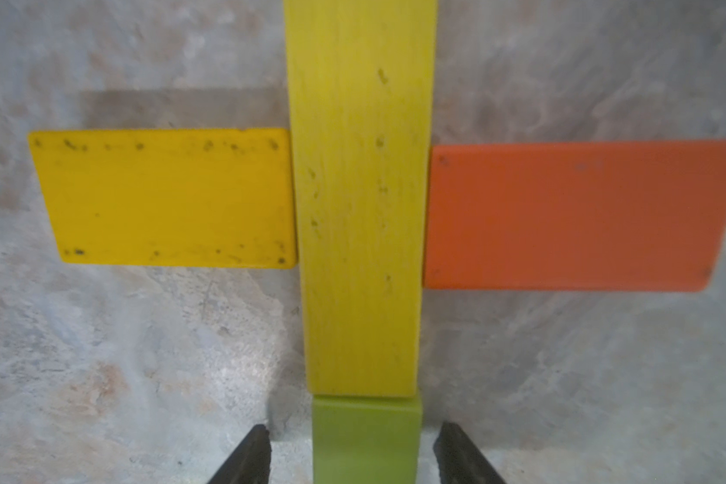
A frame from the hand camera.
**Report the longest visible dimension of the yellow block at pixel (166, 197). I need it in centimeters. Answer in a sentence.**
Lengthwise, the yellow block at pixel (166, 197) comes in at around 6.0 cm.

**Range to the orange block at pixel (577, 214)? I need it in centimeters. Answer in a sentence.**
Measured from the camera, the orange block at pixel (577, 214) is 6.2 cm away.

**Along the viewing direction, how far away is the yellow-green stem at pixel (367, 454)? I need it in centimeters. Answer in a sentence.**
The distance between the lens and the yellow-green stem at pixel (367, 454) is 7.9 cm.

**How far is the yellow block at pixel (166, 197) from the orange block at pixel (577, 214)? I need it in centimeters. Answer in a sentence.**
The direct distance between the yellow block at pixel (166, 197) and the orange block at pixel (577, 214) works out to 9.1 cm.

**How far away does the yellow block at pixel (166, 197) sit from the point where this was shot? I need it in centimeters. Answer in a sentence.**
The distance between the lens and the yellow block at pixel (166, 197) is 6.8 cm.

